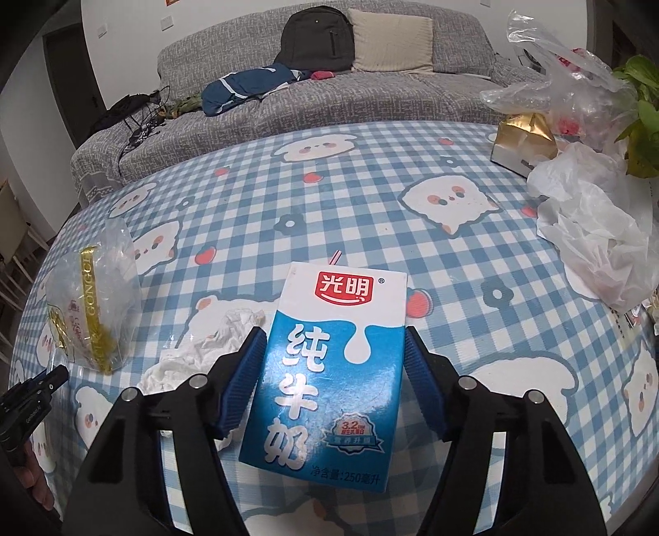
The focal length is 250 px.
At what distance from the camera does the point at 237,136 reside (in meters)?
0.703

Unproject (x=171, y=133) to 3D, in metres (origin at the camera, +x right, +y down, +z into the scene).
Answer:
(-0.598, -0.492, 0.687)

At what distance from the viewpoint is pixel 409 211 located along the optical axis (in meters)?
0.227

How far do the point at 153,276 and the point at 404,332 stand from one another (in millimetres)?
239

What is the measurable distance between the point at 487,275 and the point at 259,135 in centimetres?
75.9

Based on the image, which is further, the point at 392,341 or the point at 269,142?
the point at 269,142

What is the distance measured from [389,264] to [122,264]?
0.210 meters

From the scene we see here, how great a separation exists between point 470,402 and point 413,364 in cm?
3.6

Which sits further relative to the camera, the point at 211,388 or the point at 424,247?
the point at 424,247

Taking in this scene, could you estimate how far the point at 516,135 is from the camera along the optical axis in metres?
0.232

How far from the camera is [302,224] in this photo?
22.9 centimetres

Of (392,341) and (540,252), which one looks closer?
(392,341)

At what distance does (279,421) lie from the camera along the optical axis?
0.090 m

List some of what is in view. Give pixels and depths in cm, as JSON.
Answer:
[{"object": "milk carton", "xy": [330, 361], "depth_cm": 10.6}]

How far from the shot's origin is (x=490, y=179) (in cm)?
25.6

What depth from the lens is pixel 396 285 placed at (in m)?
0.126

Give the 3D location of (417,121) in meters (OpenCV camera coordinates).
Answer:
(0.140, -0.253, 0.369)

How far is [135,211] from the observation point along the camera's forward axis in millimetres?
294
